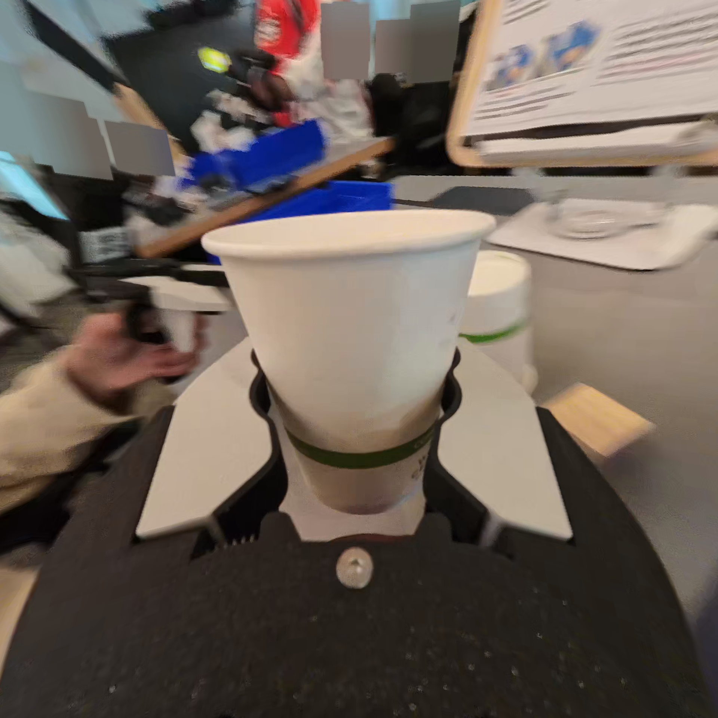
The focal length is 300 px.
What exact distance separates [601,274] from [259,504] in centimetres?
42.5

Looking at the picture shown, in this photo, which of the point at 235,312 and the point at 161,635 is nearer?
the point at 161,635

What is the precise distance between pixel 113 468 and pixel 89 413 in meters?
0.343

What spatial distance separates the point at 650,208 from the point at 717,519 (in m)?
0.420

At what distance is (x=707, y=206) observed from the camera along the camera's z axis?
1.225 feet

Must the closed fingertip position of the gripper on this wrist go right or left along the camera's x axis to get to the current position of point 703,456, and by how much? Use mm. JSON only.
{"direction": "right", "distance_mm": 219}

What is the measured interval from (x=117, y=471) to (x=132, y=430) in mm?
451

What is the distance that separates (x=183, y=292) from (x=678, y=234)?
0.531 meters

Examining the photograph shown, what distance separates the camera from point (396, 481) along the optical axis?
0.116m

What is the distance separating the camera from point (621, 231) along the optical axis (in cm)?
38.7

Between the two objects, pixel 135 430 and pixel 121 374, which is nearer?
pixel 121 374

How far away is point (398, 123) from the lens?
1.757 m

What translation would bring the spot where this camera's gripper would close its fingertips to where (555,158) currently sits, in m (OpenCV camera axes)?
(0.207, -0.201, 0.173)

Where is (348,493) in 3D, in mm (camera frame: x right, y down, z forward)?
(-4, 52, 117)

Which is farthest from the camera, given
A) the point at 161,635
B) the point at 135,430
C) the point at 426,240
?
the point at 135,430

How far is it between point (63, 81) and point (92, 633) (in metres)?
5.519

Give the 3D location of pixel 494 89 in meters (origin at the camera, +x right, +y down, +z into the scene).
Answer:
(0.162, -0.323, 0.362)

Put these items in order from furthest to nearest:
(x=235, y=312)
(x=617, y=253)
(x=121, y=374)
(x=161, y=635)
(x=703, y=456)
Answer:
1. (x=235, y=312)
2. (x=617, y=253)
3. (x=121, y=374)
4. (x=703, y=456)
5. (x=161, y=635)

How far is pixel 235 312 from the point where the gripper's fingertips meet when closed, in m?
0.446

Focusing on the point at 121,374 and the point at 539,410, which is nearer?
the point at 539,410

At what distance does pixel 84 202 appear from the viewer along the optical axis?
0.797 ft

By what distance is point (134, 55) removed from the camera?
9.015ft

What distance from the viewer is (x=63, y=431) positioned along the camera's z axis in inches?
12.64

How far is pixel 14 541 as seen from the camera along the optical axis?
1.206ft

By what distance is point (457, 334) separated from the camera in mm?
94

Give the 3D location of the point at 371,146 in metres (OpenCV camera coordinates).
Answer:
(0.037, -0.611, 0.868)

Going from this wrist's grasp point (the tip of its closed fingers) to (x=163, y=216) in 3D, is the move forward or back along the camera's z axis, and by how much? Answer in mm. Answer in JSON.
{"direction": "forward", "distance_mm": 627}
